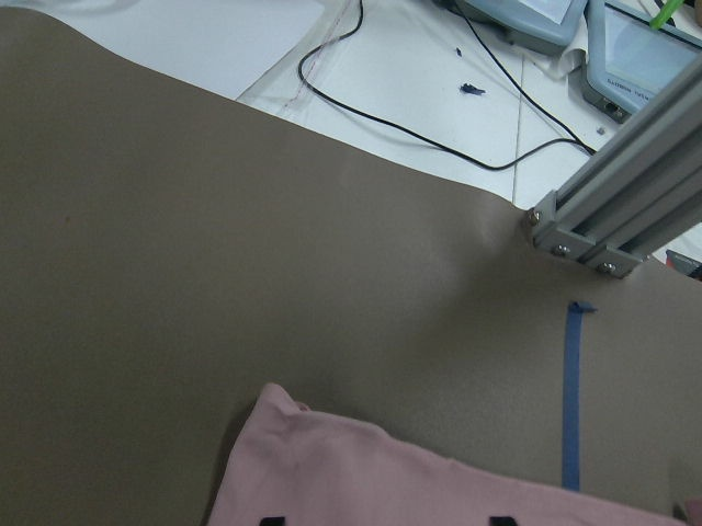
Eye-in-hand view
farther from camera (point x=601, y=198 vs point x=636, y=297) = point x=636, y=297
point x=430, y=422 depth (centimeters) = 25.0
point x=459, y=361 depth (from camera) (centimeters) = 27.1
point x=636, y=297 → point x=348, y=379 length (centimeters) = 20.5
